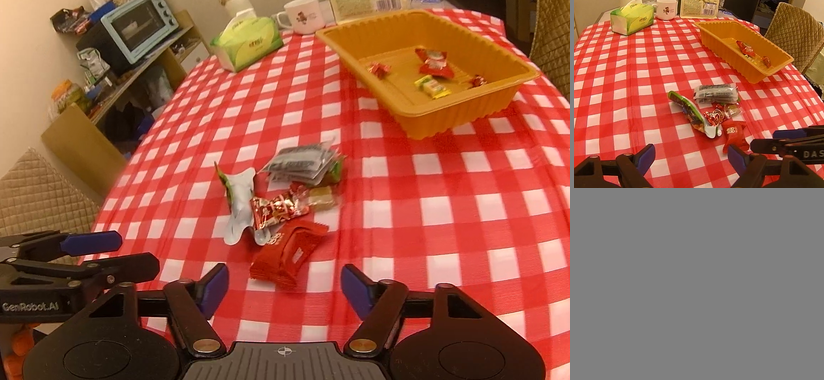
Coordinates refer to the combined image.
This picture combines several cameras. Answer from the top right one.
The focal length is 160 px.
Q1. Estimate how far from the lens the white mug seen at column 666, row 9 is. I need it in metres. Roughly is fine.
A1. 0.53m

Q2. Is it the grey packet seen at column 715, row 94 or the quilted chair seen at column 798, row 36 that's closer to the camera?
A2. the grey packet

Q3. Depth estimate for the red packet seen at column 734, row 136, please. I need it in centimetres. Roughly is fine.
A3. 25cm

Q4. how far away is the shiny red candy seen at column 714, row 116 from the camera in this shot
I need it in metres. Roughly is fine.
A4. 0.28m

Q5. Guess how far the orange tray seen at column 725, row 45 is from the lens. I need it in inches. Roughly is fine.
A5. 14in

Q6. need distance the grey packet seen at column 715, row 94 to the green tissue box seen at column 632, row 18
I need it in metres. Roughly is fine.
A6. 0.38m

